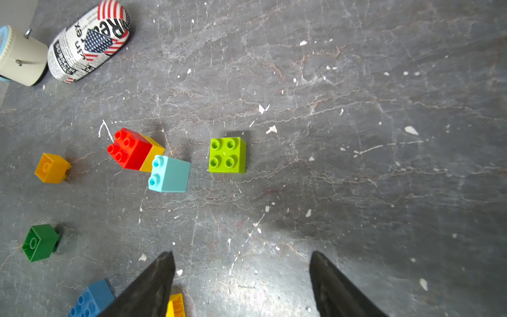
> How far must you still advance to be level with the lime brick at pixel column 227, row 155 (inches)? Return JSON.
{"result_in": 3.5}
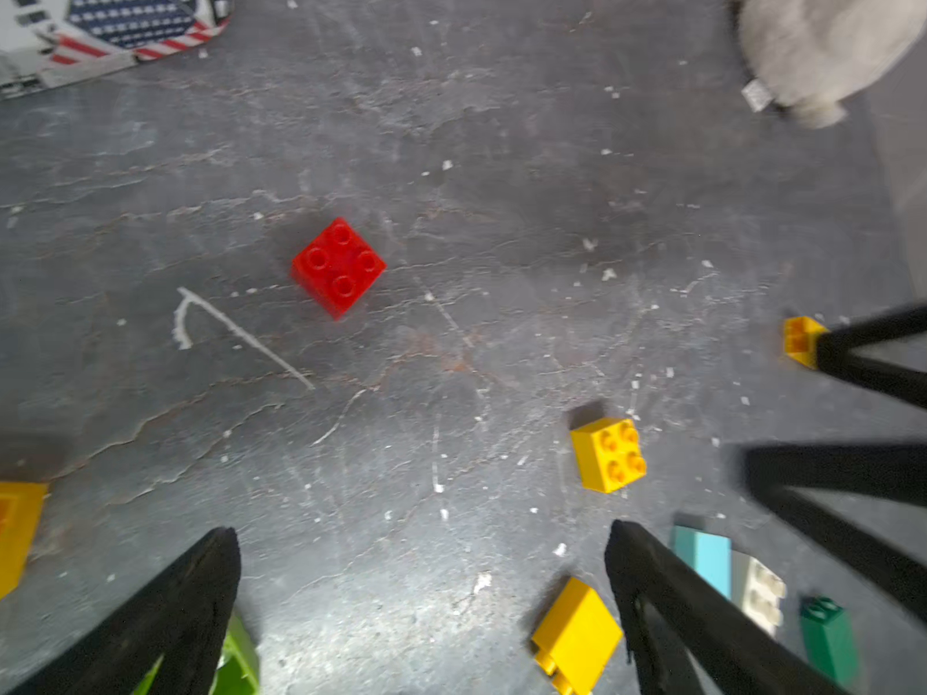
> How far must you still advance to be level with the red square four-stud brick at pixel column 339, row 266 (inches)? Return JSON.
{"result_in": 4.3}
